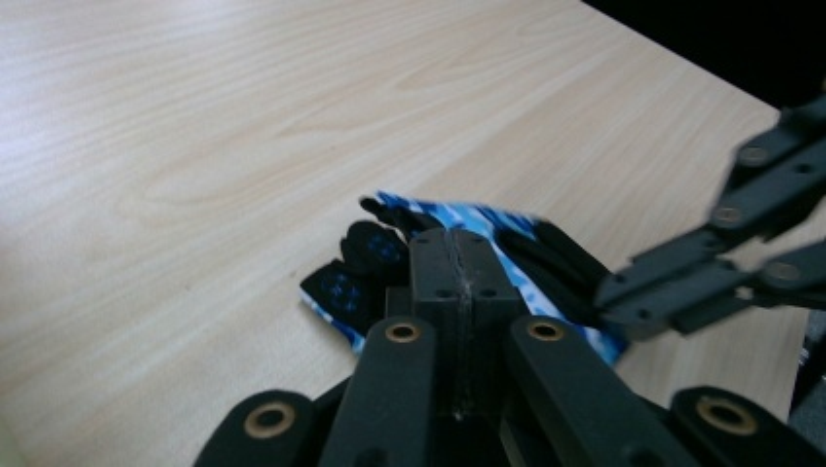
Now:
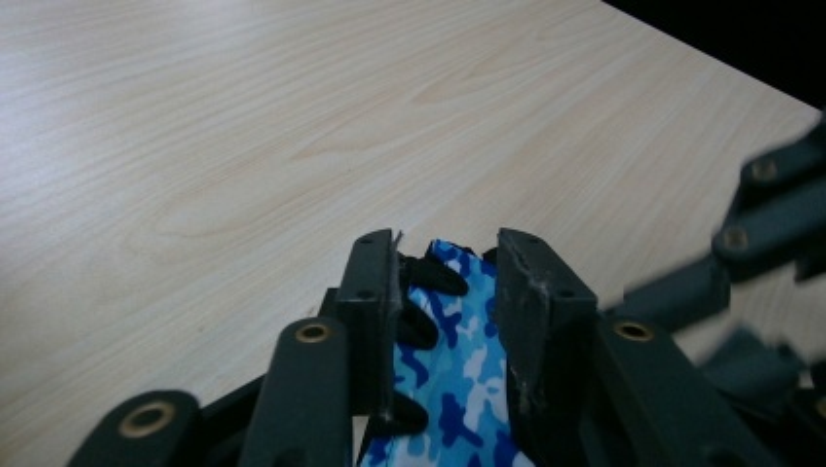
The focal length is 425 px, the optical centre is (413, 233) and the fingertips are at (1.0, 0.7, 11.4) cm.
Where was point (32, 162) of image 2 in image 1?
[22, 129]
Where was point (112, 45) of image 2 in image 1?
[102, 22]
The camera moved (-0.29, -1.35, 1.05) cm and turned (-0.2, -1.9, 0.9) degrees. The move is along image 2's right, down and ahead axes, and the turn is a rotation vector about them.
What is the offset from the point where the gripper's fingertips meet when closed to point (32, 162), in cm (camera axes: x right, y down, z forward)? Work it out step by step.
In image 1: (22, 129)
Lens distortion: small
Without the rotation = (22, 129) rotated by (0.2, 1.9, -0.9) degrees = (45, 136)
Disparity in y = 136 - 162 = -26 px
Pixels from centre = 136 - 233 = -97 px
Depth = (focal length * move down - pixels from centre * move ahead) / disparity = (425 * (-1.35) - (-97) * 1.05) / (-26) = (-573.75 - (-101.85)) / (-26) = -471.9 / (-26) = 18.1 cm
Right of the camera ~ -16.4 cm
Down from the camera ~ -3.1 cm
From the fingertips = (right, down, depth) - fingertips = (-16.4, -3.1, 18.1) - (1.0, 0.7, 11.4) = (-17.4, -3.8, 6.7) cm
Is that point where the fingertips would close? no
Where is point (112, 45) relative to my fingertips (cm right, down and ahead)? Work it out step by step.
In image 1: (102, 22)
Lens distortion: small
Without the rotation = (102, 22) rotated by (0.2, 1.9, -0.9) degrees = (119, 30)
Disparity in y = 30 - 45 = -15 px
Pixels from centre = 30 - 233 = -203 px
Depth = (focal length * move down - pixels from centre * move ahead) / disparity = (425 * (-1.35) - (-203) * 1.05) / (-15) = (-573.75 - (-213.15)) / (-15) = -360.6 / (-15) = 24.0 cm
Right of the camera ~ -17.2 cm
Down from the camera ~ -10.8 cm
From the fingertips = (right, down, depth) - fingertips = (-17.2, -10.8, 24.0) - (1.0, 0.7, 11.4) = (-18.2, -11.5, 12.6) cm
Is that point where the fingertips would close? no
